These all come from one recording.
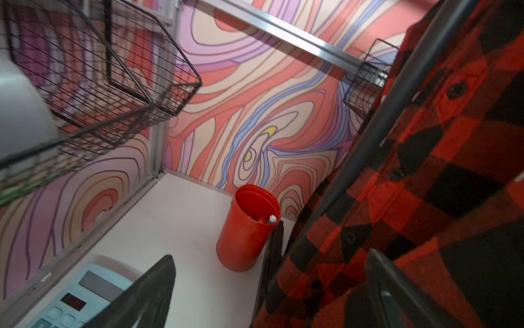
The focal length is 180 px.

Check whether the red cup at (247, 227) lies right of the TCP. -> nope
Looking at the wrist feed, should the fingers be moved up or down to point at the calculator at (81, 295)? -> down
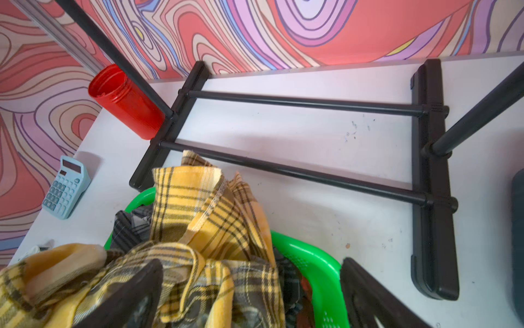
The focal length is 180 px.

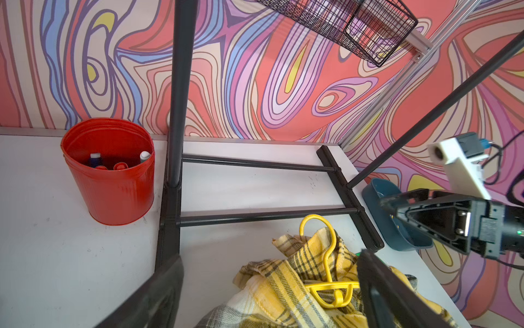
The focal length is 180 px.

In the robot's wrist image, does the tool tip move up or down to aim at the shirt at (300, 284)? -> down
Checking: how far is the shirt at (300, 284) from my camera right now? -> 0.191 metres
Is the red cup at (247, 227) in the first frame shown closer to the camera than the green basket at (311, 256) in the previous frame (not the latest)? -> nope
